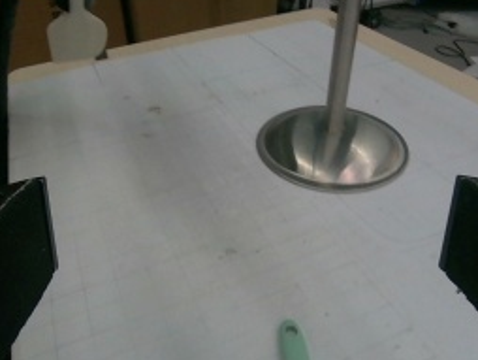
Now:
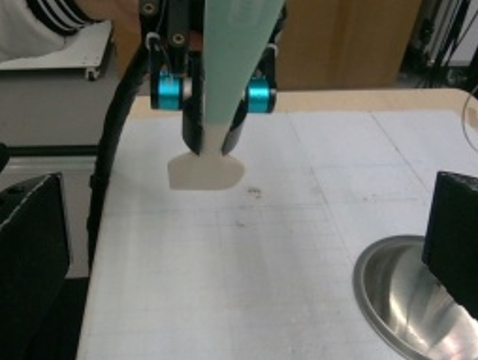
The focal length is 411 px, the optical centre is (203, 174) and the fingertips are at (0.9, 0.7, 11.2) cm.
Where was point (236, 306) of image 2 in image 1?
[156, 193]
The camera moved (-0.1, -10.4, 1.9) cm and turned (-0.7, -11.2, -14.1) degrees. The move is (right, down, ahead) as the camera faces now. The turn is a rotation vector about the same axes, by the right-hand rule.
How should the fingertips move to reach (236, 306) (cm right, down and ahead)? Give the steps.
Match in image 1: (156, 193)
Lens distortion: small
Corrected for the turn = (156, 193) rotated by (0.7, 11.2, 14.1) degrees = (233, 186)
Parallax in y = 186 - 306 = -120 px
Pixels from centre = 186 - 174 = 12 px
Depth = (focal length · move down - pixels from centre · move ahead) / parallax = (411 · (-10.4) - 12 · 1.9) / (-120) = (-4274.4 - 22.8) / (-120) = -4297.2 / (-120) = 35.8 cm
Right of the camera = (x - centre x) · depth / focal length = (236 - 203) · 35.8 / 411 = 2.9 cm
Down from the camera = (y - centre y) · depth / focal length = (306 - 174) · 35.8 / 411 = 11.5 cm
Offset = (right, down, depth) - fingertips = (2.9, 11.5, 35.8) - (0.9, 0.7, 11.2) = (2.0, 10.8, 24.6) cm
Between the fingers? no
